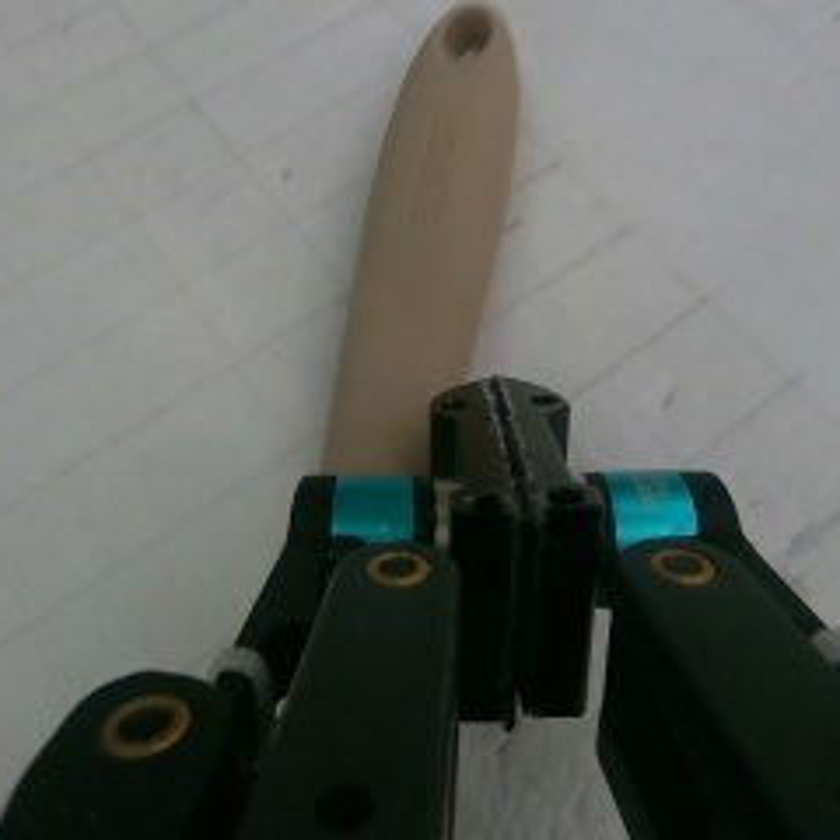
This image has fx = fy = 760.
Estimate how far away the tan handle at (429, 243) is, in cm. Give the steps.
Physical span ≈ 2.2 cm
Edge pixels: (366, 232), (493, 255)
Apparent span = sqrt((493 - 366)^2 + (255 - 232)^2) = 129 px
Depth = focal length * physical span / apparent span = 760 * 2.2 / 129 = 13.0 cm
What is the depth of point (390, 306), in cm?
12.2
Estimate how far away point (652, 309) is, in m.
0.130
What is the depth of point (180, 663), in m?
0.110
